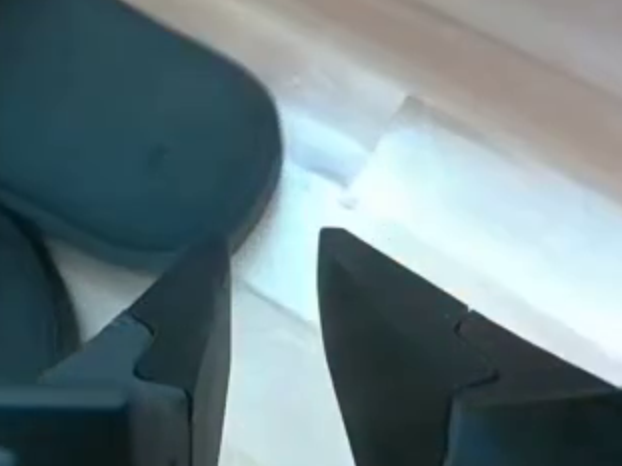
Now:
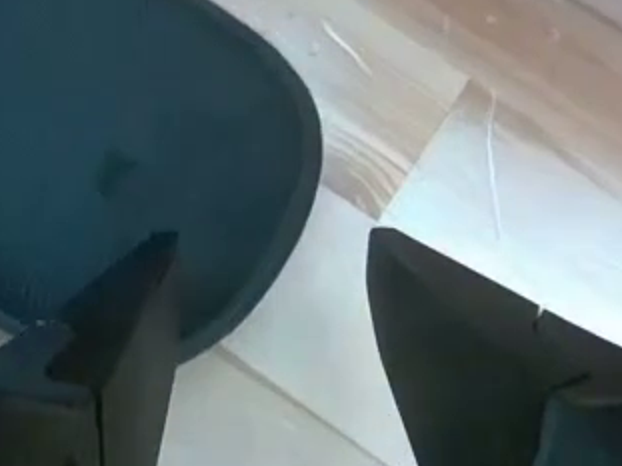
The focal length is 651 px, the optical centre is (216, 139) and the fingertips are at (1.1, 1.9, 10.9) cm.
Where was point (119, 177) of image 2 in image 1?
[159, 160]
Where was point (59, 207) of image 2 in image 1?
[127, 185]
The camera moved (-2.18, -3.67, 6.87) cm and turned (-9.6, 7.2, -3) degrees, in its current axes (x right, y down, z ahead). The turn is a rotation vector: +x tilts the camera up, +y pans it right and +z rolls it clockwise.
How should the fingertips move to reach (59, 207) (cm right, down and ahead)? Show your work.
Match in image 1: (127, 185)
Lens distortion: small
With the camera's turn undone = (127, 185) rotated by (9.6, -7.2, 3) degrees = (42, 68)
Parallax in y = 68 - 207 = -139 px
Pixels from centre = 68 - 139 = -71 px
Depth = (focal length * move down - pixels from centre * move ahead) / parallax = (651 * (-3.67) - (-71) * 6.87) / (-139) = (-2389.17 - (-487.77)) / (-139) = -1901.4 / (-139) = 13.7 cm
Right of the camera = (x - centre x) * depth / focal length = (59 - 216) * 13.7 / 651 = -3.3 cm
Down from the camera = (y - centre y) * depth / focal length = (207 - 139) * 13.7 / 651 = 1.4 cm
From the fingertips = (right, down, depth) - fingertips = (-3.3, 1.4, 13.7) - (1.1, 1.9, 10.9) = (-4.4, -0.5, 2.8) cm
Is that point where the fingertips would close? no
